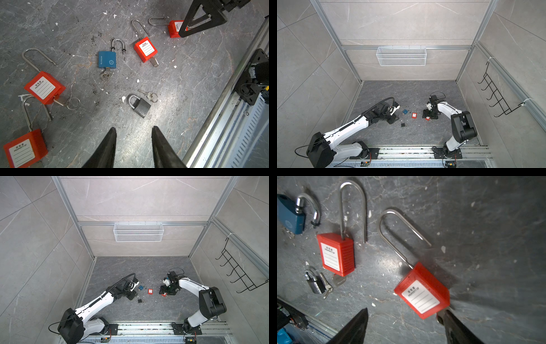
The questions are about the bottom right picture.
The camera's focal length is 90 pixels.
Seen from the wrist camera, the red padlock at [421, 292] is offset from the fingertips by 1.6 centimetres right.
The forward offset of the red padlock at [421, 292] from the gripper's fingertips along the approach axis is 0.9 centimetres.
